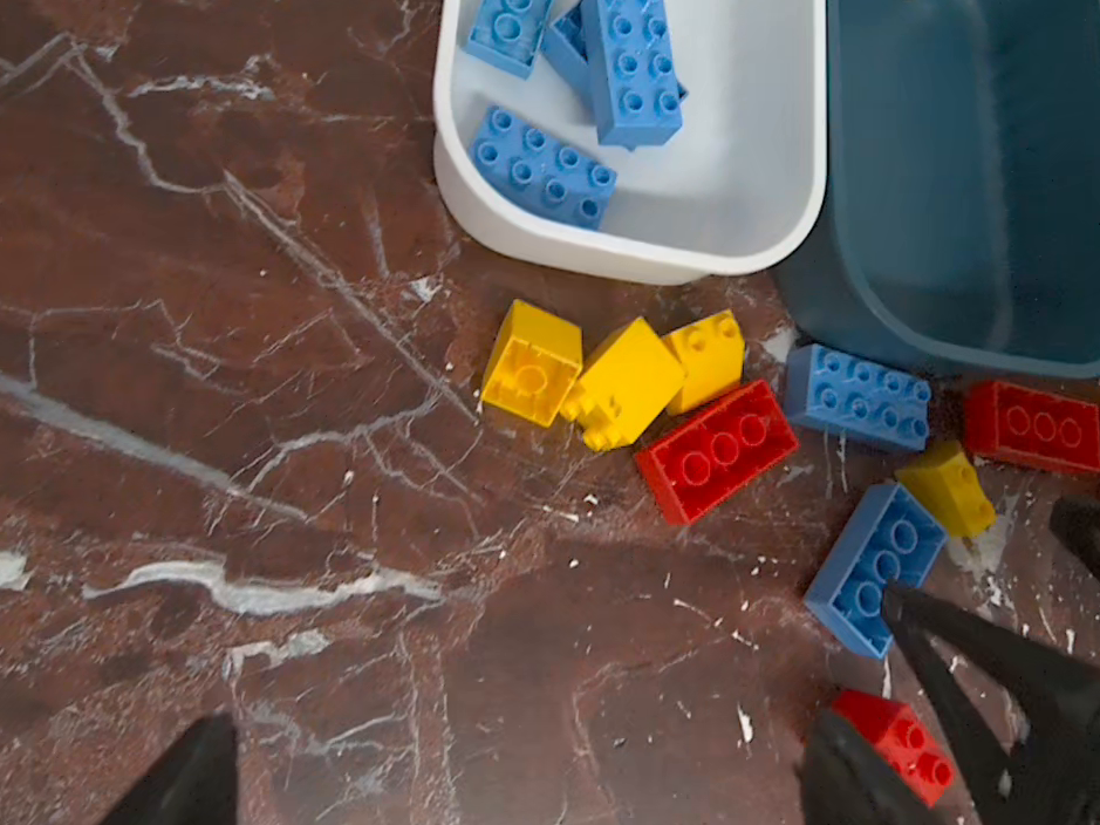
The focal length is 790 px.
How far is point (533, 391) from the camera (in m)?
0.320
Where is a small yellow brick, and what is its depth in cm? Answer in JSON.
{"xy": [705, 342], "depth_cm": 32.8}
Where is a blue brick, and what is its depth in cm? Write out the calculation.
Pixel: (846, 396)
Opposite edges: (785, 380), (926, 415)
Size in the image = sqrt((926 - 785)^2 + (415 - 380)^2) = 145 px
Real size: about 6.9 cm
Distance = focal length * real size / size in the image = 790 * 6.9 / 145 = 37.6 cm
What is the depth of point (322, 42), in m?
0.345
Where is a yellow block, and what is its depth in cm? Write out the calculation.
Pixel: (541, 342)
Opposite edges: (513, 413), (553, 316)
Size in the image = sqrt((553 - 513)^2 + (413 - 316)^2) = 105 px
Real size: about 4.1 cm
Distance = focal length * real size / size in the image = 790 * 4.1 / 105 = 30.8 cm
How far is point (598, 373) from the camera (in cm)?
31.2
